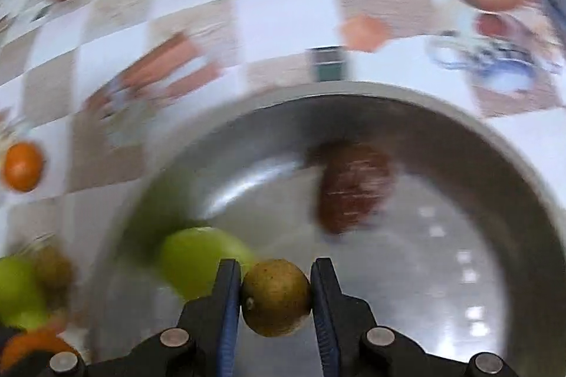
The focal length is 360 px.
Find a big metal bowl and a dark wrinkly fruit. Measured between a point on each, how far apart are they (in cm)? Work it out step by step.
Big metal bowl: at (479, 137), depth ≈ 14.7 cm
Dark wrinkly fruit: at (354, 192), depth ≈ 15.5 cm
Gap in the image plane ≈ 6.5 cm
Depth gap = 15.5 - 14.7 = 0.8 cm
Total distance = sqrt(gap in the image plane^2 + depth gap^2) = sqrt(6.5^2 + 0.8^2) = 6.5 cm
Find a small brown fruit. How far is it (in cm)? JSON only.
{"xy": [277, 297], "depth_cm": 10.7}
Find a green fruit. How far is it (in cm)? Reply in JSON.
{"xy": [201, 261], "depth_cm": 15.1}
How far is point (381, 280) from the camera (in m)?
0.165
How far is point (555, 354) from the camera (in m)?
0.113
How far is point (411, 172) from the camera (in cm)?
17.4
